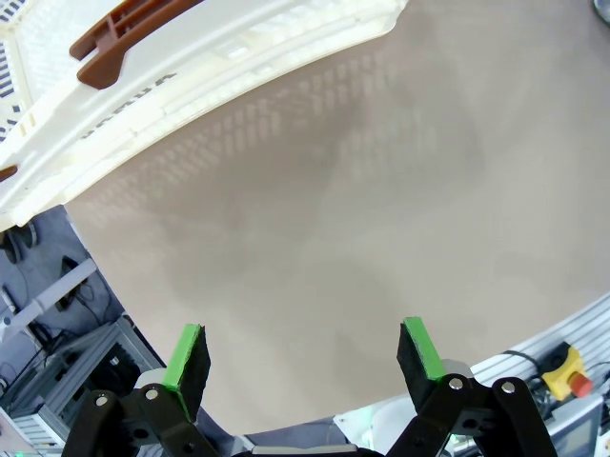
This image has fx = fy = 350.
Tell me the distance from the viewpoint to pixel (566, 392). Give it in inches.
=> The camera is 17.5 in from pixel (566, 392).
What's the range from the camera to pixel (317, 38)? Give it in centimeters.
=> Pixel (317, 38) sits about 19.2 cm away.
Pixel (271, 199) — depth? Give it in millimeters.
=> I'd say 306 mm.
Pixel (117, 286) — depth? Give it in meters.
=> Close to 0.353 m.
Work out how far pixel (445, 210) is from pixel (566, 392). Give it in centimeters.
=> Approximately 48.5 cm.
